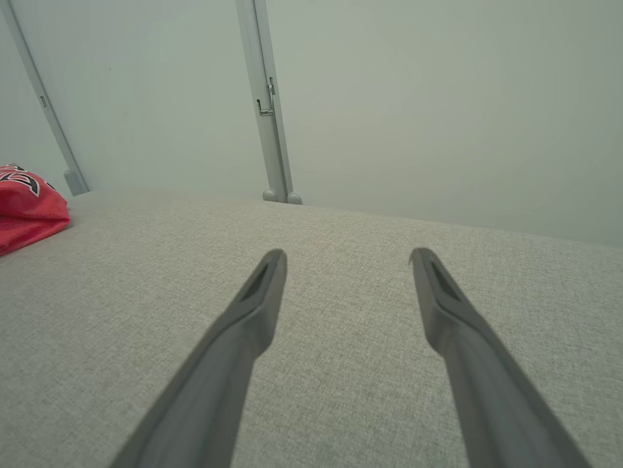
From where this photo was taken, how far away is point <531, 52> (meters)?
approx. 0.404 meters

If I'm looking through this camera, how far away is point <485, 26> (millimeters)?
approx. 421 millimeters

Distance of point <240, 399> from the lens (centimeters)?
approx. 7.0 centimeters

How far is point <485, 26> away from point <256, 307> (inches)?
approx. 20.7 inches

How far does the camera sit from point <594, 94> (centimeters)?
approx. 38.3 centimeters

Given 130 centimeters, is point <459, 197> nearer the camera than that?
yes

